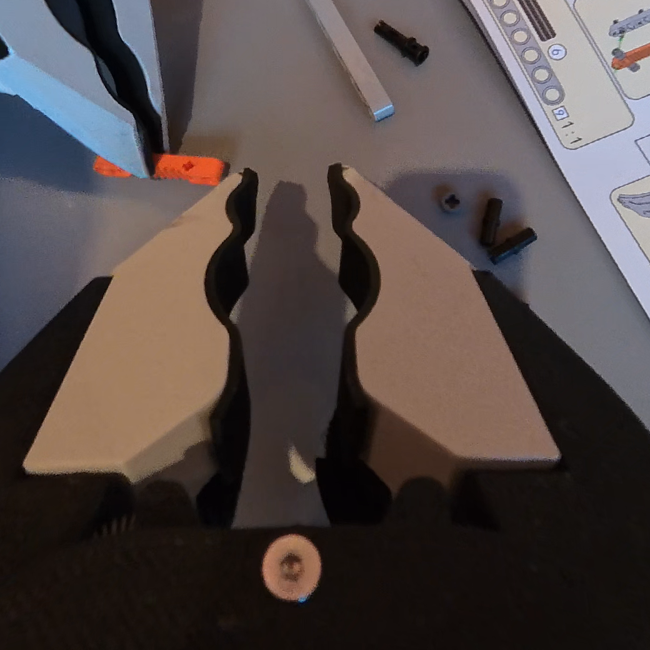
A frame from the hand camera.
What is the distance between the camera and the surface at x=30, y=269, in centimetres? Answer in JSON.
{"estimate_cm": 19.6}

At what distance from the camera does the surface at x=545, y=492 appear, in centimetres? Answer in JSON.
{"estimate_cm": 6.8}

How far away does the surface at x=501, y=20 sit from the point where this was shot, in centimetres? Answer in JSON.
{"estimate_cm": 16.5}

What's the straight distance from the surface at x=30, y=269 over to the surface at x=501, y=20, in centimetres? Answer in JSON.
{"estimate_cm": 20.5}

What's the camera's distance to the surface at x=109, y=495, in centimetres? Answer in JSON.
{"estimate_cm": 6.6}

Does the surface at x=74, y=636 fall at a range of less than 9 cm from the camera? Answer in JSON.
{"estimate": true}

